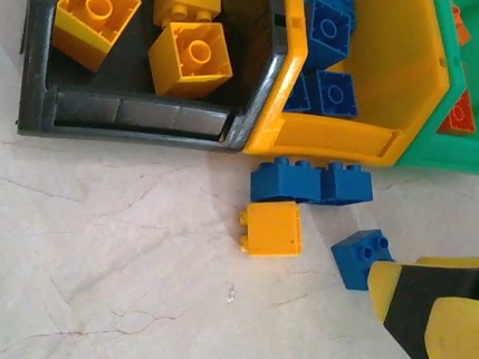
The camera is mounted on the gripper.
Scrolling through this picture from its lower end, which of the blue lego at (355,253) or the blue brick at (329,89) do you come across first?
The blue lego
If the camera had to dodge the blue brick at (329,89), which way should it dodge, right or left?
Left
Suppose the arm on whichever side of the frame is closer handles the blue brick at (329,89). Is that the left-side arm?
No
